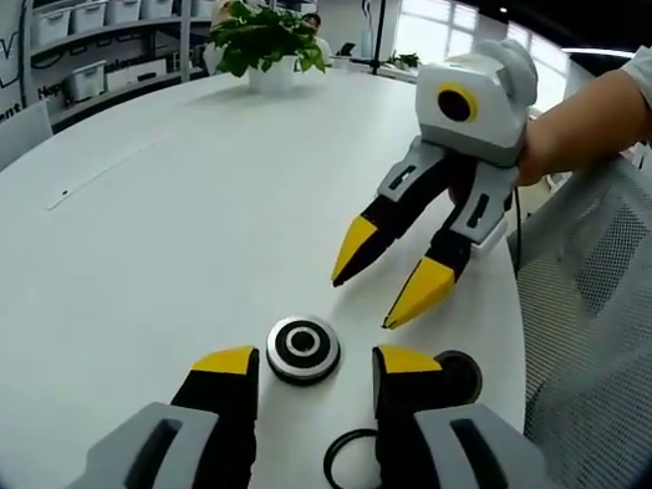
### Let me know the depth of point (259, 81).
About 0.662 m from the camera.

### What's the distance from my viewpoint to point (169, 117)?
Its depth is about 0.490 m.

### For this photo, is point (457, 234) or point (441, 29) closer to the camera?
I'd say point (457, 234).

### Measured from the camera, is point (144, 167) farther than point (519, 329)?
yes

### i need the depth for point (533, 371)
Roughly 0.165 m.

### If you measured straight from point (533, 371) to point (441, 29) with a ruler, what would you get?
About 5.592 m apart.

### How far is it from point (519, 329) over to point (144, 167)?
Estimated: 0.493 m.

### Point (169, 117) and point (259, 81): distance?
Looks like 0.308 m.

